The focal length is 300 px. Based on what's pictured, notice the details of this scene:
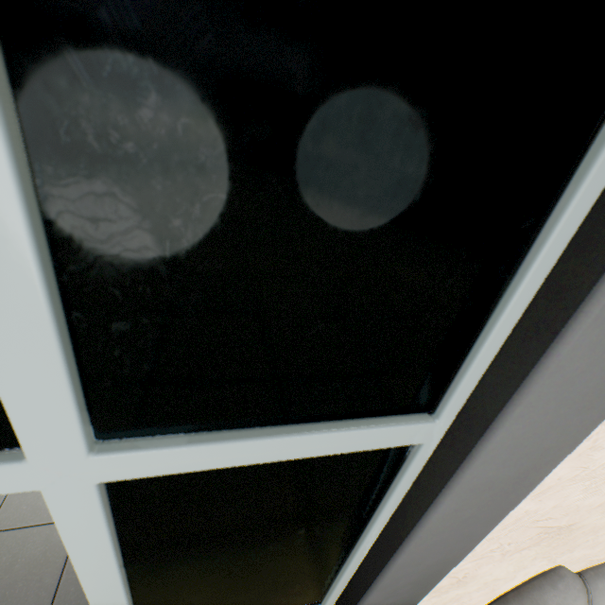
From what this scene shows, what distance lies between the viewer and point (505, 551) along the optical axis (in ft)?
3.82

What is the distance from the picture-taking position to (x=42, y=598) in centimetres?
170

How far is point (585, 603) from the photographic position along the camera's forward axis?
127 cm

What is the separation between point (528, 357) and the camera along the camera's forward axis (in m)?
0.49

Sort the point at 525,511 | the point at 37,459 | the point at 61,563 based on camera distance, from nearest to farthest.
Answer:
the point at 37,459
the point at 525,511
the point at 61,563

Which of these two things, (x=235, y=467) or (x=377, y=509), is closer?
(x=235, y=467)

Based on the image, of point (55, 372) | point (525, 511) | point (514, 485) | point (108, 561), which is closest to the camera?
point (55, 372)

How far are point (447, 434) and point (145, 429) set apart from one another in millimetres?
591

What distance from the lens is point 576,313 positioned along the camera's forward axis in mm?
431

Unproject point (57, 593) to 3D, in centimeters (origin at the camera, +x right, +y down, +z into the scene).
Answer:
(-140, 166, 173)

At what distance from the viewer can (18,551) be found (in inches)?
72.8

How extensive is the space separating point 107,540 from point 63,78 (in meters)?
0.72

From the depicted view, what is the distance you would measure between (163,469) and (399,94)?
616 millimetres

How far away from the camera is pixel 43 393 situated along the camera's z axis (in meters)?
0.37

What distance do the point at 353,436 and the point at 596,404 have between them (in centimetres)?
47

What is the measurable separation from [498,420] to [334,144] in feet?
1.77

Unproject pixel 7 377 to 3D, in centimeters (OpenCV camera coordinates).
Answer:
(-34, 9, 34)

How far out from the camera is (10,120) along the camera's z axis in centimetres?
24

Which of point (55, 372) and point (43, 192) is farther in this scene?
point (55, 372)

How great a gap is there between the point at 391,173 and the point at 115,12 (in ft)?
0.94

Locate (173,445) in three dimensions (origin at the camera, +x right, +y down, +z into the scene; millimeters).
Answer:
(-205, 227, 480)

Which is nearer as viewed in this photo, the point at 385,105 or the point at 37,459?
the point at 385,105

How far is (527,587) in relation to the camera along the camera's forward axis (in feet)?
4.43
